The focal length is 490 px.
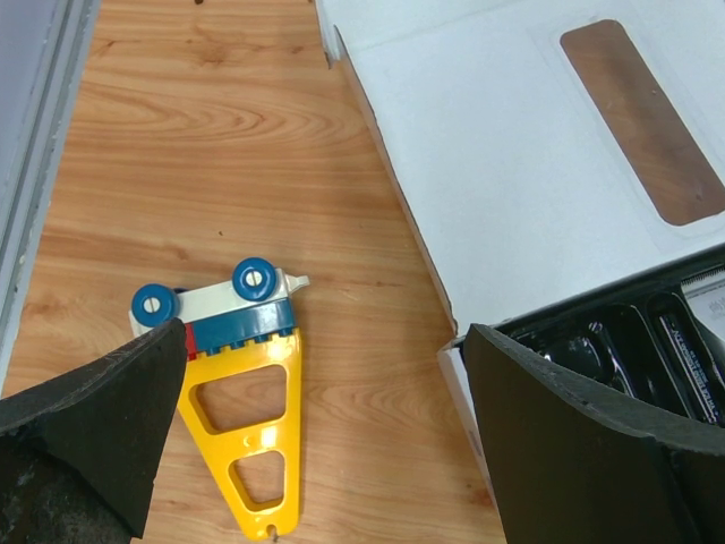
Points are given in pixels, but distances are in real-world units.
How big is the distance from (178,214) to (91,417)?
0.993 feet

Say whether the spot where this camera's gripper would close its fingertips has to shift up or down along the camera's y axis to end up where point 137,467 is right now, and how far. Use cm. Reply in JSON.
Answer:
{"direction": "down", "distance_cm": 2.5}

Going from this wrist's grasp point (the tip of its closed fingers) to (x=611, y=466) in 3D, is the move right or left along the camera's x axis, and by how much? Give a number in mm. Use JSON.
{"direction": "right", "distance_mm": 50}

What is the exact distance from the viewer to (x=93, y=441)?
8.6cm

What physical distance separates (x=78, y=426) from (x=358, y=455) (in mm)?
269

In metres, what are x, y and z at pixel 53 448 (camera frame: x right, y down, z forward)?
(-0.048, 0.028, 0.073)

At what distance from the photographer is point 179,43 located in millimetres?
398

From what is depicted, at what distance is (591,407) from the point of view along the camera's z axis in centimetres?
8.8

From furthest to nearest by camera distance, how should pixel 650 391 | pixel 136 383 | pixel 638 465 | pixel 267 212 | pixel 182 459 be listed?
1. pixel 267 212
2. pixel 182 459
3. pixel 650 391
4. pixel 136 383
5. pixel 638 465

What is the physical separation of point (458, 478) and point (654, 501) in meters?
0.280

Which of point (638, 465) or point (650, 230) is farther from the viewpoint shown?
point (650, 230)

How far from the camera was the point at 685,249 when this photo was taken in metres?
0.299

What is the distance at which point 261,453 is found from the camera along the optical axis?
1.068 ft

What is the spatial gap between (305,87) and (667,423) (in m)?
0.365

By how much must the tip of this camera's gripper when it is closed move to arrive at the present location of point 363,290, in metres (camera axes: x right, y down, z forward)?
(0.011, -0.005, 0.204)

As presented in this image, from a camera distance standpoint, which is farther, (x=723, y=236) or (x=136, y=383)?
(x=723, y=236)

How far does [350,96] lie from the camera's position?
388mm

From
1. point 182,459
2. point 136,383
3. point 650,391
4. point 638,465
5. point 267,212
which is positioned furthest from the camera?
point 267,212

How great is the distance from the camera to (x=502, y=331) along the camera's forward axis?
0.293 m

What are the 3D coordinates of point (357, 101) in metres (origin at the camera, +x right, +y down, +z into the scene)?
(-0.005, -0.134, 0.387)

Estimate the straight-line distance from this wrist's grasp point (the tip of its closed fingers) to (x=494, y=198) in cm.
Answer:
19.4

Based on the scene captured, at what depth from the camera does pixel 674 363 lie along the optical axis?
0.966 feet

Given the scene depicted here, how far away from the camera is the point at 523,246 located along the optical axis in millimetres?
299

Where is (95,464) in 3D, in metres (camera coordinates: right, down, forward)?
(-0.050, 0.036, 0.087)

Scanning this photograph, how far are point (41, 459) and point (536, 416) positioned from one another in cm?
9.0

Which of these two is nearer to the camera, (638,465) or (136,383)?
(638,465)

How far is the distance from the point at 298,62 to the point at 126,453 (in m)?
0.360
